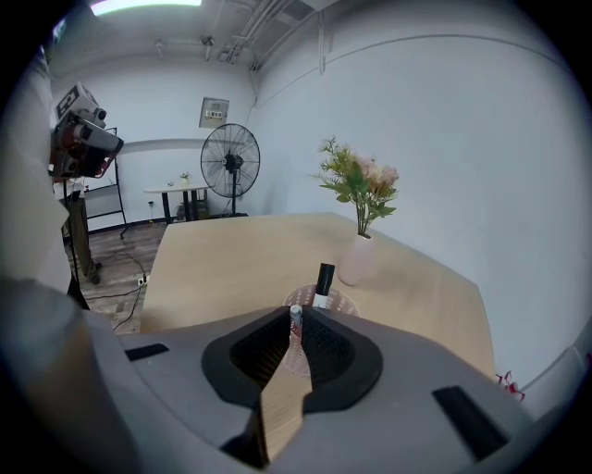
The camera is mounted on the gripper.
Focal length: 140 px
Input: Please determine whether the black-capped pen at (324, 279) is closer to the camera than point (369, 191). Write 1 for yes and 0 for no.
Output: 1
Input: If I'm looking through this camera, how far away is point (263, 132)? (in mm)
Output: ~1743 mm
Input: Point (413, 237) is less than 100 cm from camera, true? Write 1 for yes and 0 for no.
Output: 1
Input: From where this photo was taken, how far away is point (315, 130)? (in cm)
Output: ~102.5 cm
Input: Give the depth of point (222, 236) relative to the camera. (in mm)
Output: ~447 mm
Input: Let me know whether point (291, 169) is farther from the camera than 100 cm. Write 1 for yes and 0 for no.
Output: 1
